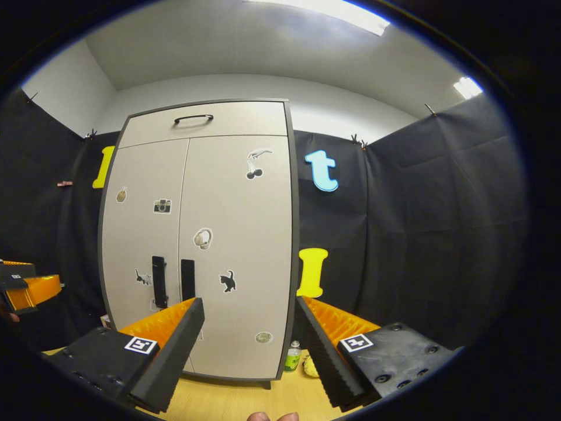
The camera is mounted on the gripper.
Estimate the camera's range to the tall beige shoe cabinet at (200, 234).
Looks like 40.1 centimetres.
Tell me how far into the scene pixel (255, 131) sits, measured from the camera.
It's 44.4 centimetres away.
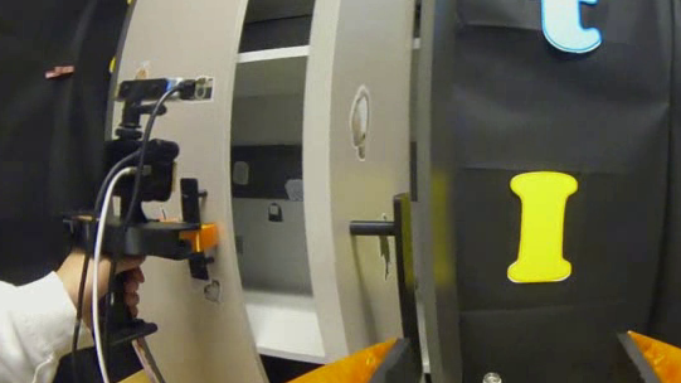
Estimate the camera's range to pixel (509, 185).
Looks like 80.6 centimetres.
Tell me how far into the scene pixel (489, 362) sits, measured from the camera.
It's 85.6 centimetres away.
